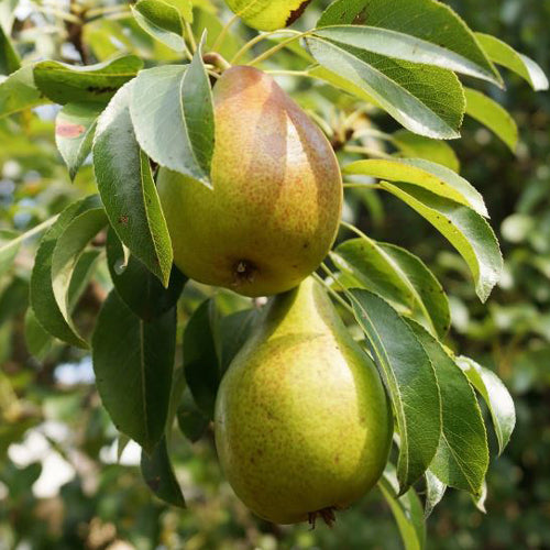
### Ignore everything else; how wide is the upper pear at pixel (256, 194)? Measure in centimetres. A rough figure will do. Leave out the unit.
7

### Is the breadth of the pear at pixel (303, 413) smaller than 10cm? (yes/no)
Yes

### The green leaf at pixel (130, 189) — real length? Measure in centimetres. A rough figure will do. Leave out the unit.
7

### Depth of the green leaf at pixel (130, 189) from the viewer? Measure in centimetres. A rough figure will do. Leave out the unit.
46

### Between the upper pear at pixel (256, 194) and the pear at pixel (303, 413), how far is it? Measure in centimetres. A rough figure will do. Leave out the unit.
9

